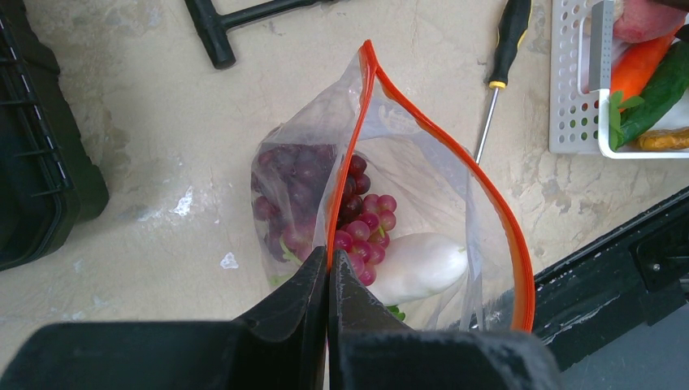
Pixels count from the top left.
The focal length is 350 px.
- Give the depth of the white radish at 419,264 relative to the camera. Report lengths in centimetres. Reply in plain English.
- The white radish at 419,264 sits about 28.2 centimeters away.
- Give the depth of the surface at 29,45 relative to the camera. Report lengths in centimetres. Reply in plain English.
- The surface at 29,45 sits about 26.6 centimeters away.
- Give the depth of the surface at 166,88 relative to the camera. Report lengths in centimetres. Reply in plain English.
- The surface at 166,88 sits about 32.5 centimeters away.
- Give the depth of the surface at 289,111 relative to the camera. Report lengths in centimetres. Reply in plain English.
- The surface at 289,111 sits about 34.9 centimeters away.
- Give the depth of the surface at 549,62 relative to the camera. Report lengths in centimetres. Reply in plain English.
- The surface at 549,62 sits about 40.5 centimeters away.
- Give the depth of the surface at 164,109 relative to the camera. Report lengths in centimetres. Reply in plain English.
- The surface at 164,109 sits about 32.6 centimeters away.
